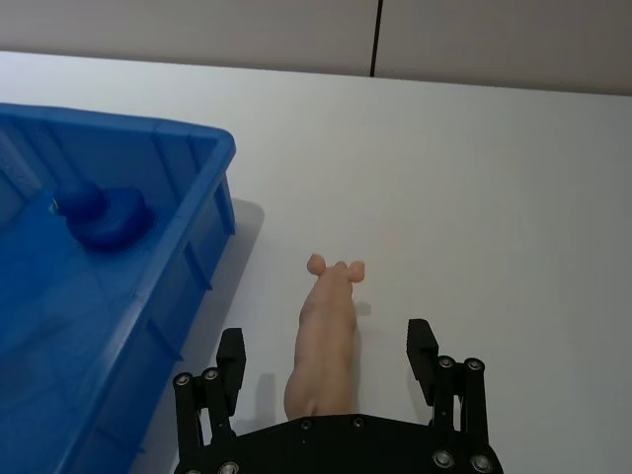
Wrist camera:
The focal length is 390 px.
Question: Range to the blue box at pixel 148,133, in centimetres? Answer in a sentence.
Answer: From the lens, the blue box at pixel 148,133 is about 23.8 cm away.

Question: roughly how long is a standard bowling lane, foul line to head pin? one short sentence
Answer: It's about 18 m (60 ft) from the foul line to the head pin.

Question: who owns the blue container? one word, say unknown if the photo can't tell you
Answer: Unknown

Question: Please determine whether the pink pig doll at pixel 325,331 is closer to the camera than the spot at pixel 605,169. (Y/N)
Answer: Y

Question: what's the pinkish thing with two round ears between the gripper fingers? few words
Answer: a toy pig

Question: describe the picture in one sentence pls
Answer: A black two-fingered gripper is over a pink toy pig on a white surface, next to a blue bin with a blue duck-shaped toy inside.

